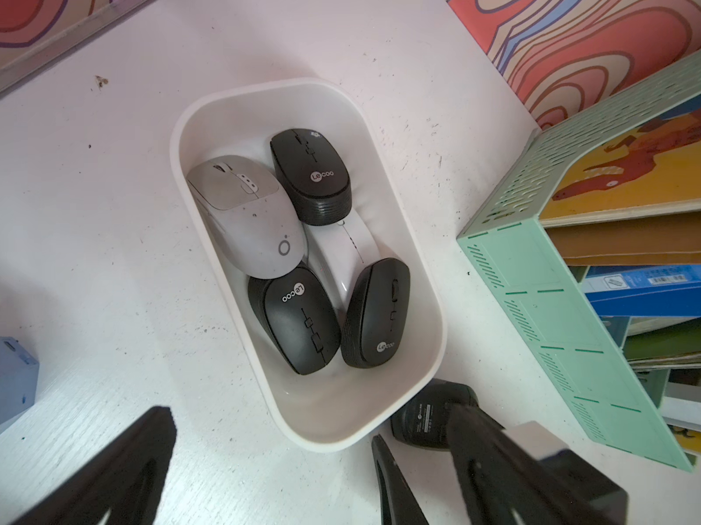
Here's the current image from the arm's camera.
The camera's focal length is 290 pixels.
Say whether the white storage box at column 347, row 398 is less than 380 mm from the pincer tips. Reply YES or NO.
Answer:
YES
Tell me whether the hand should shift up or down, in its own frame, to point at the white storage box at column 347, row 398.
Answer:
down
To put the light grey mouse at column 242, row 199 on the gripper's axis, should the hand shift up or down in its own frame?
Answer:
up
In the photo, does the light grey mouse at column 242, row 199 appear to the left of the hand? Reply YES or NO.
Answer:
YES
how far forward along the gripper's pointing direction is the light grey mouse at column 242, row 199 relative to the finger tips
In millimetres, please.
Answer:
147 mm
